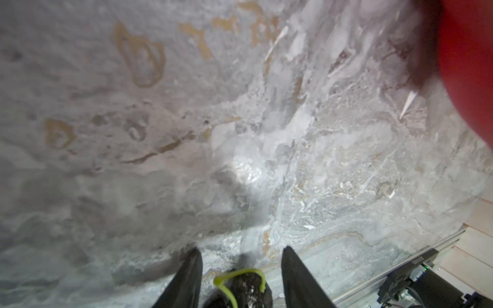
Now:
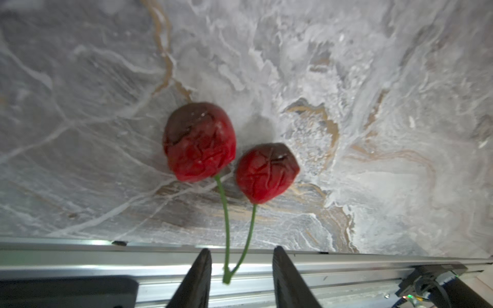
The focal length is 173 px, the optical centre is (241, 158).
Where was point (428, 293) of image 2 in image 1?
[405, 291]
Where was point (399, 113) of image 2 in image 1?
[291, 230]
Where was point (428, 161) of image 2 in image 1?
[344, 231]
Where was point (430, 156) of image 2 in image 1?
[344, 228]
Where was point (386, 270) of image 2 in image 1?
[357, 293]
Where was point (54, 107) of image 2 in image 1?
out of view
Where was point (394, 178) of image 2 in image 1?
[318, 256]
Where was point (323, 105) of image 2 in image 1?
[211, 269]
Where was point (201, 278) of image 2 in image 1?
on the gripper
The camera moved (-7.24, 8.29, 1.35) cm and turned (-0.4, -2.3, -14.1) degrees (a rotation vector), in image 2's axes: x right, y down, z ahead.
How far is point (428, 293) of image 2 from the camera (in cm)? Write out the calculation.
Match in image 1: (405, 291)
Lens distortion: small, but non-square pixels can throw off triangulation
Depth ≈ 31.6 cm
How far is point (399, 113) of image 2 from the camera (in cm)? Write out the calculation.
Match in image 1: (291, 230)
Lens distortion: small
With the camera's turn undone = (291, 230) rotated by (0.4, 2.3, 14.1) degrees = (279, 240)
Shift in y = 240 - 113 = 127 px
Pixels from centre = 240 - 158 = 82 px
Depth = (focal length × move down - pixels from centre × move ahead) / shift = (173 × 8.29 - 82 × 1.35) / 127 = (1434.17 - 110.7) / 127 = 1323.47 / 127 = 10.4 cm
